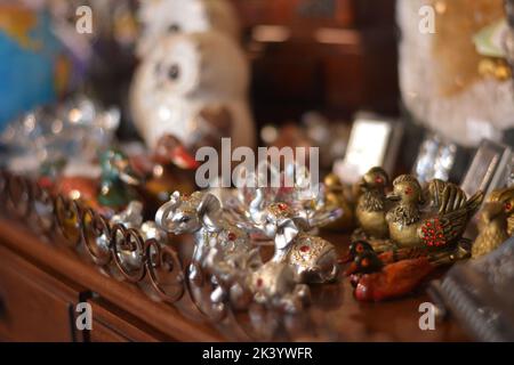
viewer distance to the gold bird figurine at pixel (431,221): 26 in.
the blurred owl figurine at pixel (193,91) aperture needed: 4 in.
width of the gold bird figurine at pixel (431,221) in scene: 2 in.
